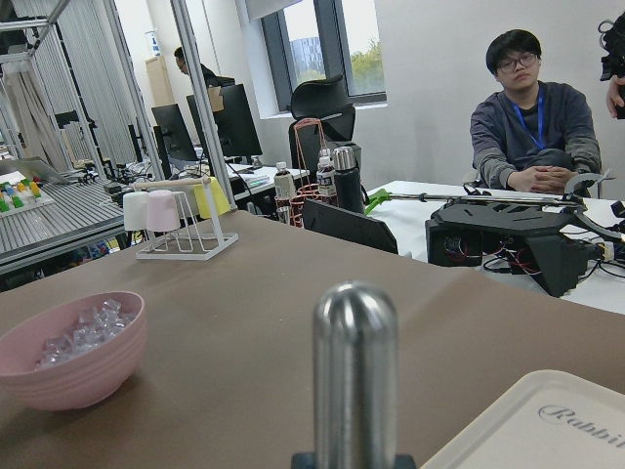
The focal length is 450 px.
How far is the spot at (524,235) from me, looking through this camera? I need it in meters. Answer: 0.794
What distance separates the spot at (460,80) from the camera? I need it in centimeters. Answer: 273.0
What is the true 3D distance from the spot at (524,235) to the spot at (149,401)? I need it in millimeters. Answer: 654
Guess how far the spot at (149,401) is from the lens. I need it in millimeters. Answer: 569
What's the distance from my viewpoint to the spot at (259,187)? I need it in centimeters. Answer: 214.9
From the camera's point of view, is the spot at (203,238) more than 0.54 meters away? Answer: Yes.
